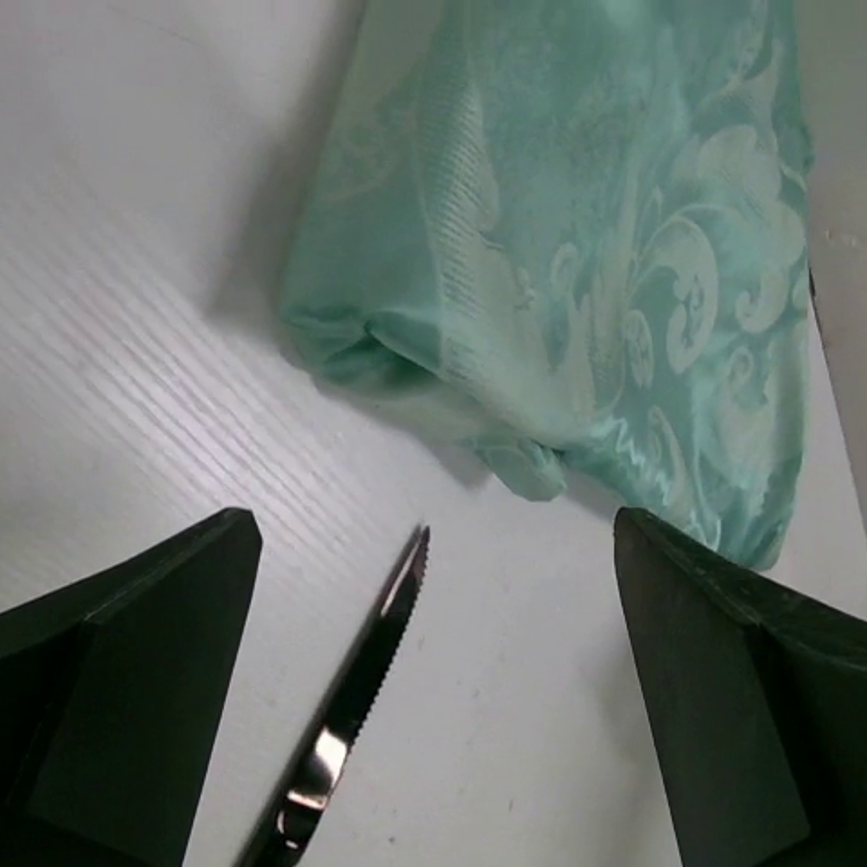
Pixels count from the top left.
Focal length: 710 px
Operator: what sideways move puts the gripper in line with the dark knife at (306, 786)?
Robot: I'd say 44 mm left.
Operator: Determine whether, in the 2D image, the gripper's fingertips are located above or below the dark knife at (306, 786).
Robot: The gripper's fingertips appear above the dark knife at (306, 786) in the 2D image.
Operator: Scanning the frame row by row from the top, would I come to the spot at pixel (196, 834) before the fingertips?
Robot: No.
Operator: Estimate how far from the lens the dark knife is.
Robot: It's 229 mm away.
